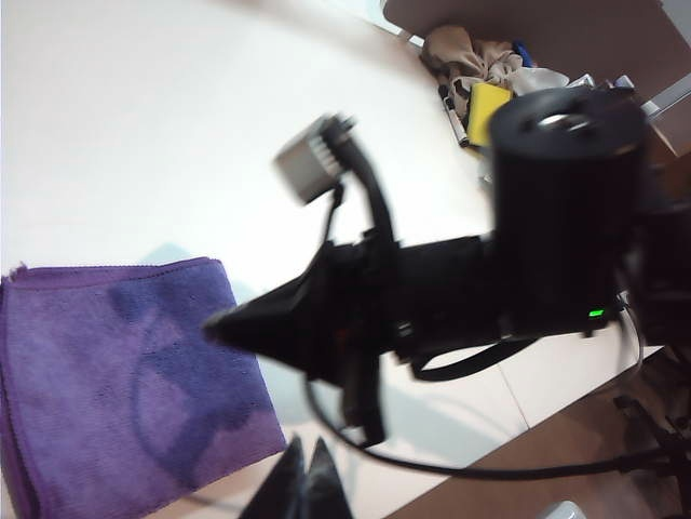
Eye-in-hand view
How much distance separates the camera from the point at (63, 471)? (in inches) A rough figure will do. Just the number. 10
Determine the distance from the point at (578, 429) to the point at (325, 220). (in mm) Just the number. 2011
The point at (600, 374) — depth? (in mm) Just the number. 775
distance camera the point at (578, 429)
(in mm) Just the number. 2101
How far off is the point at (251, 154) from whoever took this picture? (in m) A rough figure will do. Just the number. 0.50
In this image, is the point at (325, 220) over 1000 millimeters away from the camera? No
